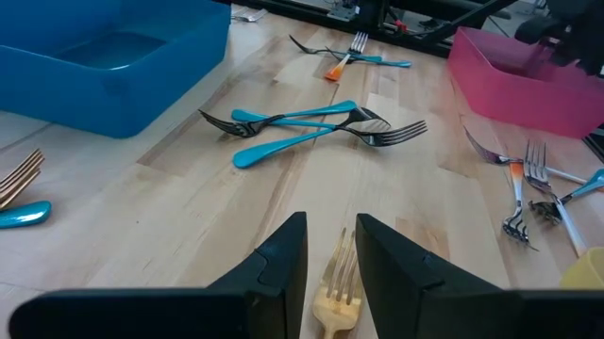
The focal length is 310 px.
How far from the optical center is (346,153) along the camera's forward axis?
1.033 feet

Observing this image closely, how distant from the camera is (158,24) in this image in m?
0.44

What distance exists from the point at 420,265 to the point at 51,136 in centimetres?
31.2

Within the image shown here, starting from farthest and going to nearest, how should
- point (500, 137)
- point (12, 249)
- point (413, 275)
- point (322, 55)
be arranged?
1. point (322, 55)
2. point (500, 137)
3. point (12, 249)
4. point (413, 275)

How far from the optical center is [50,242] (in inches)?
7.37

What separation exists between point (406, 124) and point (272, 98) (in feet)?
0.56

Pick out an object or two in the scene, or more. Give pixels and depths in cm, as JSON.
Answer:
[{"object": "gold fork", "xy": [337, 282], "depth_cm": 20.0}]

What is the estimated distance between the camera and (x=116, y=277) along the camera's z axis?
17.8 centimetres

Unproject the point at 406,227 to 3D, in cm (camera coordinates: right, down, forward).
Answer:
(8.3, 4.5, 24.9)

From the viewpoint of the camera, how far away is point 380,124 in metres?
0.37

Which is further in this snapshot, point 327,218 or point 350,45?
point 350,45

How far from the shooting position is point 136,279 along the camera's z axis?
0.588 feet

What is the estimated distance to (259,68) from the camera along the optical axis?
1.442 ft

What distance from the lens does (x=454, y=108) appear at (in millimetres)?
453

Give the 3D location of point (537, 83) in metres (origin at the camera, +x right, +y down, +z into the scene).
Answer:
(0.311, -0.119, 0.404)

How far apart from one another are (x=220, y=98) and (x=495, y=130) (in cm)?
37.0

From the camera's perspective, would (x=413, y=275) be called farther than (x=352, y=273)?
No

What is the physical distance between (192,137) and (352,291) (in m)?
0.20
